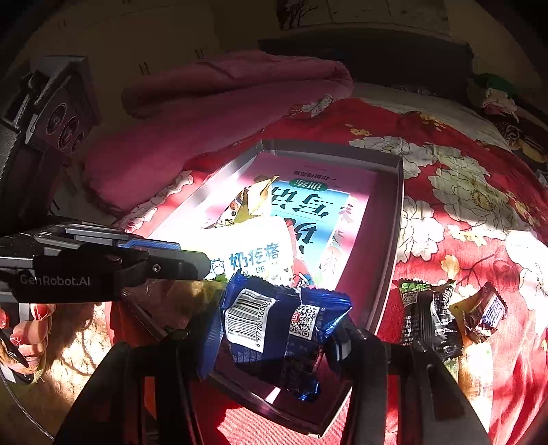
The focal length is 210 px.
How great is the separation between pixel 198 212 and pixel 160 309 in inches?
5.56

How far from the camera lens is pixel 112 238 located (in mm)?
123

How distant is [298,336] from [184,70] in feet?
2.868

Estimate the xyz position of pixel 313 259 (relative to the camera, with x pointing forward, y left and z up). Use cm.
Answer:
(18.2, -3.8, -1.7)

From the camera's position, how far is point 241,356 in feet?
0.314

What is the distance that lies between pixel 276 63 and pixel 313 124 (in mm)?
484

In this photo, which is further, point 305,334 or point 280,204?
point 280,204

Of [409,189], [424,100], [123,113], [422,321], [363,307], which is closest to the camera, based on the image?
[422,321]

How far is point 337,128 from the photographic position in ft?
1.257

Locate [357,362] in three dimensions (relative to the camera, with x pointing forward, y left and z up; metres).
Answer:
(0.062, -0.031, -0.044)

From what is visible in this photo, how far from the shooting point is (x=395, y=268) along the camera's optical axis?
159 mm

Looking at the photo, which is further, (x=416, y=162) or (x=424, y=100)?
(x=424, y=100)

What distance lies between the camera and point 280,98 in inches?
19.87

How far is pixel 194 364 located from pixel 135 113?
96.9 centimetres

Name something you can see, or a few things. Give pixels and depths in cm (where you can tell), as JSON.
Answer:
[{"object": "tray", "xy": [396, 219]}, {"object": "blue snack packet", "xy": [274, 328], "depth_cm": 8.8}, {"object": "white pouch", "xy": [253, 249], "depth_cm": 14.8}]

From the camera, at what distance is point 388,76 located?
46.22 inches

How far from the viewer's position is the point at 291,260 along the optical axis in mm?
155

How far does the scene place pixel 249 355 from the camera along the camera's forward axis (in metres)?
0.095
